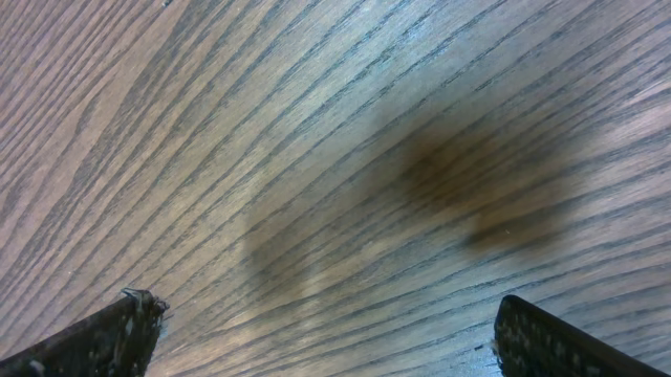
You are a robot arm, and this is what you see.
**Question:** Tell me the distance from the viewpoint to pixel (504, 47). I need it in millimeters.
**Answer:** 105 mm

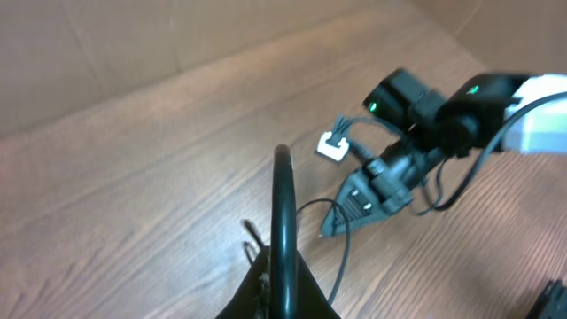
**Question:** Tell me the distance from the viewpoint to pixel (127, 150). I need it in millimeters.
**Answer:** 494 mm

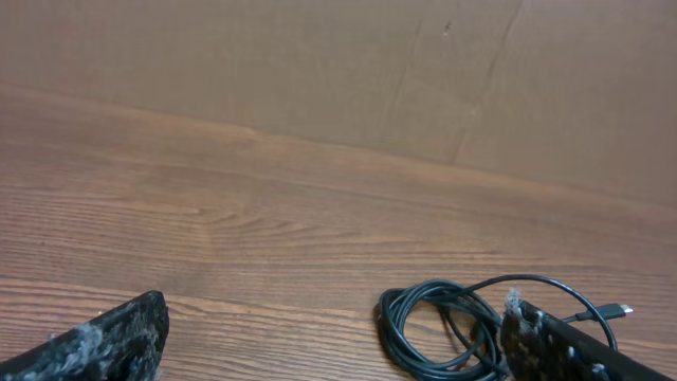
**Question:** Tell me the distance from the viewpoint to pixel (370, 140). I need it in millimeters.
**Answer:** 623 mm

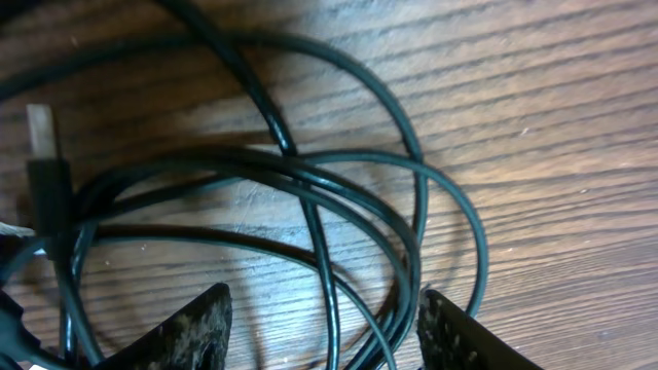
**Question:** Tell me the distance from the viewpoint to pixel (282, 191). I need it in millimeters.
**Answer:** 113 mm

